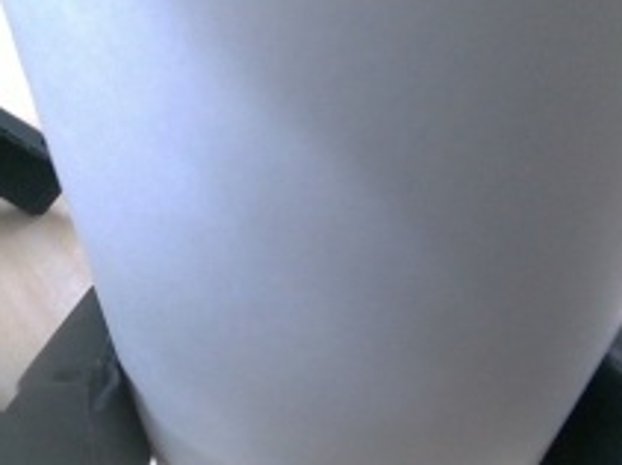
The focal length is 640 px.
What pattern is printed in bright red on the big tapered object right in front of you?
There is no red pattern on it; its surface is plain and pale.
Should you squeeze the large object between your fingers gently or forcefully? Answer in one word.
Gently
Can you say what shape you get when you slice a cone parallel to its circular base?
Slicing a cone parallel to its base, below the tip, gives a circle.
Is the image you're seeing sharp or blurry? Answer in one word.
Blurry
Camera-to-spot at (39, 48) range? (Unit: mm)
44 mm
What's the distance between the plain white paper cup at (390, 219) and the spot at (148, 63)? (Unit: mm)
18 mm
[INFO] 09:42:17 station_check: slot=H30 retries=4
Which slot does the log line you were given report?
Slot H30
